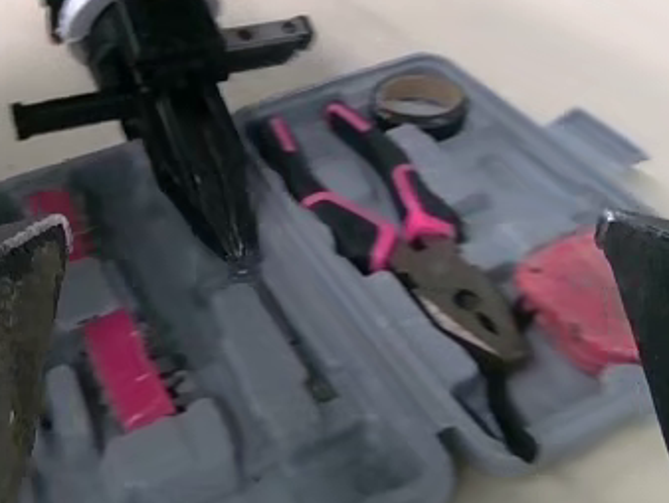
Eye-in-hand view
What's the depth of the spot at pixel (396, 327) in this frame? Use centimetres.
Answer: 26.1
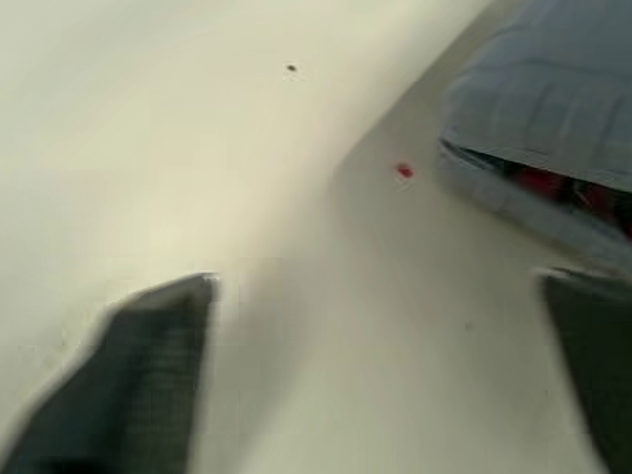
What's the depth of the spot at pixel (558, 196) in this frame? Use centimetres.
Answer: 20.6
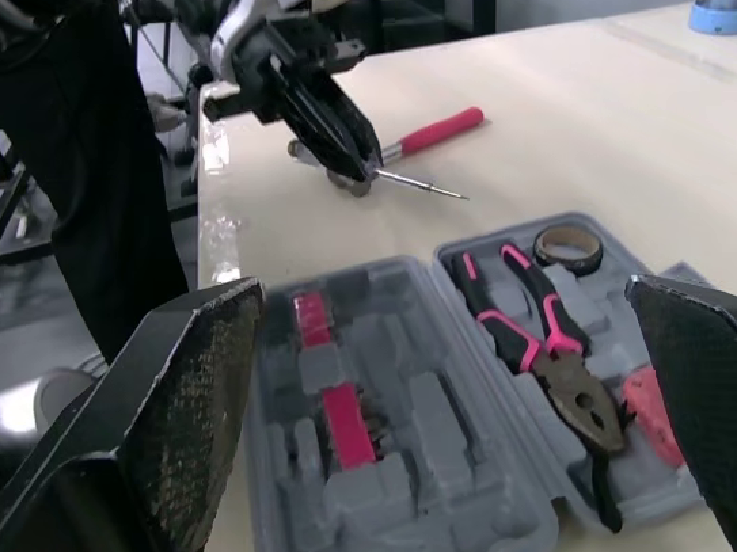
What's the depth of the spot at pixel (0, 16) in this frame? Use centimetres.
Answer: 31.2
